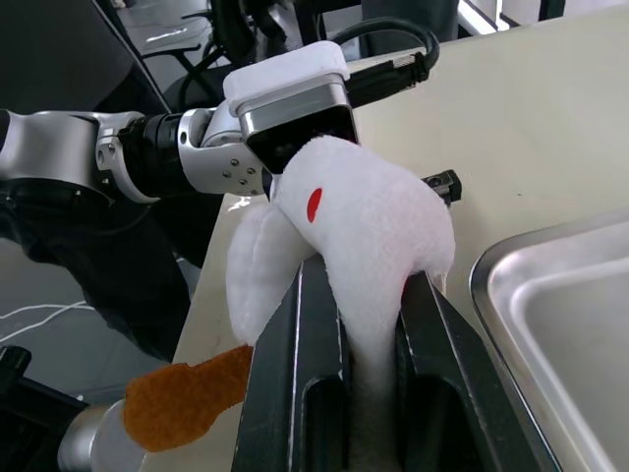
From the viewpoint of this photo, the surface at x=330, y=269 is 6.9cm away.
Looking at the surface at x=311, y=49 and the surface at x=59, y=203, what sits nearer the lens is the surface at x=311, y=49.
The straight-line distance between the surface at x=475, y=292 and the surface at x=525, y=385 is 5.4cm.
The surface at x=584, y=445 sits 16.8cm from the camera.
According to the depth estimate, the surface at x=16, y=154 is 24.6cm from the camera.
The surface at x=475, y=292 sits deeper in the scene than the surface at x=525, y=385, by 3.1cm.
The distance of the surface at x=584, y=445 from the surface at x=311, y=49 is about 20.6cm.
